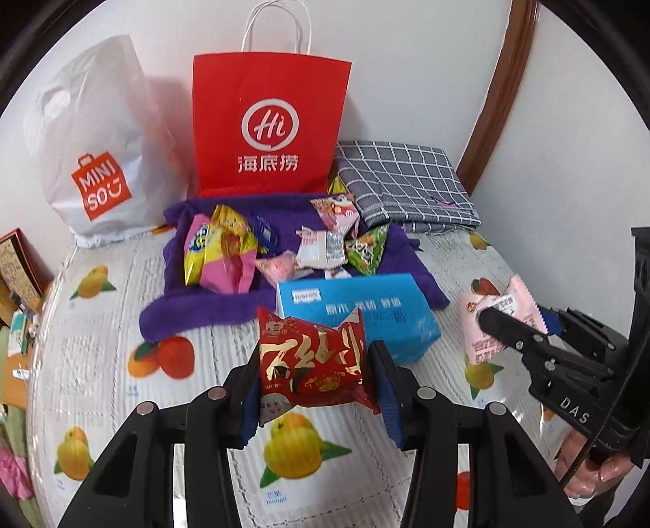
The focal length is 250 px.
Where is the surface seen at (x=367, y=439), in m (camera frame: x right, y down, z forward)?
(0.044, 0.148, 0.200)

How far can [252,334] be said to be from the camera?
0.846 feet

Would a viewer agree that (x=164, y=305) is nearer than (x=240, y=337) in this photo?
Yes

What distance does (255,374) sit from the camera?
86 mm

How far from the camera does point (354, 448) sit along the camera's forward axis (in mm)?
192

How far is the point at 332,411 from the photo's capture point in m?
0.216

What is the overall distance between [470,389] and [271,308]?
258 millimetres

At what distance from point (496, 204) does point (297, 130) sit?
0.583m

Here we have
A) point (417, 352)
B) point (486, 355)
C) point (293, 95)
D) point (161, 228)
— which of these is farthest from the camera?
point (161, 228)

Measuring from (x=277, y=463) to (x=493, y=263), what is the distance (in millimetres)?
515

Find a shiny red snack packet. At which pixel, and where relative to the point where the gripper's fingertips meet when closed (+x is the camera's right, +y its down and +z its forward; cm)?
[313, 361], offset (-0.3, -0.5, -4.0)

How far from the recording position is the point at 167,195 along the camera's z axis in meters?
0.319

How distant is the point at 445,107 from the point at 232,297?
633 mm

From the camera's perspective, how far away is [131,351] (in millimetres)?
209

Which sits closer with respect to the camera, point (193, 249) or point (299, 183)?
point (193, 249)

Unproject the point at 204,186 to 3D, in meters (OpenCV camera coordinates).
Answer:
(-0.185, -0.153, 0.348)

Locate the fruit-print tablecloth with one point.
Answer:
(101, 357)

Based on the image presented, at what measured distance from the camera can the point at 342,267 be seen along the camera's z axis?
0.334 m

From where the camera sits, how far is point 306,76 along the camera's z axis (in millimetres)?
261
